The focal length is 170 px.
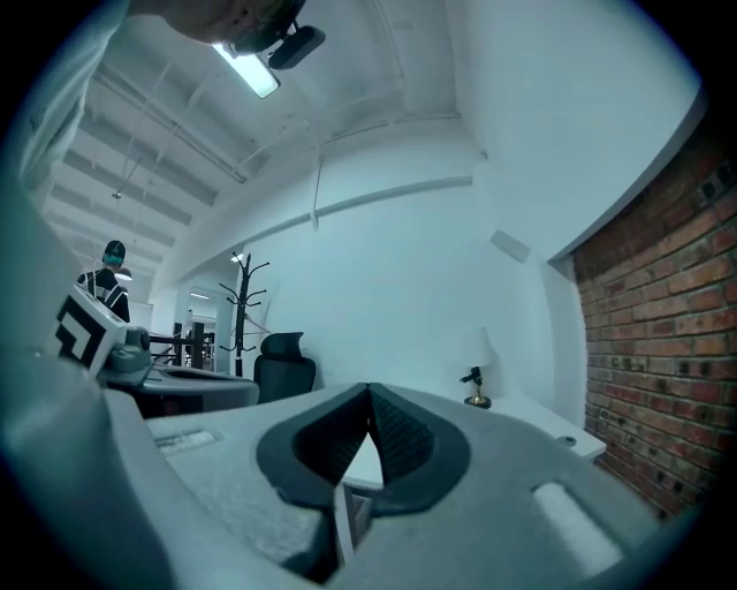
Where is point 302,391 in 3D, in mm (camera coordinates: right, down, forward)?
(-379, 536, 868)

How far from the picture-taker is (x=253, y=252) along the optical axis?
5.611ft

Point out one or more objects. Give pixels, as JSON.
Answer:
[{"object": "desk", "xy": [541, 421]}, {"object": "small lamp", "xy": [473, 385]}]

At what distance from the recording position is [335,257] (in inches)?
51.05

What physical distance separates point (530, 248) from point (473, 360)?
2.192 ft

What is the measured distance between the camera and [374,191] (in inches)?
49.44

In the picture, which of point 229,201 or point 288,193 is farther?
point 229,201

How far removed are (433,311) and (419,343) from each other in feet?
0.66

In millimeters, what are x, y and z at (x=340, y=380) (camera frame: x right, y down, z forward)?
(-191, 550, 1048)

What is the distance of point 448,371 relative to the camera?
865mm

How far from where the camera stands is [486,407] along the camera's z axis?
643 mm

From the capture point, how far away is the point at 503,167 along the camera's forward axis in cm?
82.7

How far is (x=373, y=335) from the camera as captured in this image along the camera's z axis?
3.459 feet

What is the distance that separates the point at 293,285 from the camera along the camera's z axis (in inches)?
54.18

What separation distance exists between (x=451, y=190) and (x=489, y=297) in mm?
838

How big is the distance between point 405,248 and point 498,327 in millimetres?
744

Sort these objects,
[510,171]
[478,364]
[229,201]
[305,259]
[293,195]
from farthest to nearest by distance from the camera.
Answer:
[229,201]
[293,195]
[305,259]
[510,171]
[478,364]

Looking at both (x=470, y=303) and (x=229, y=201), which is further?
(x=229, y=201)
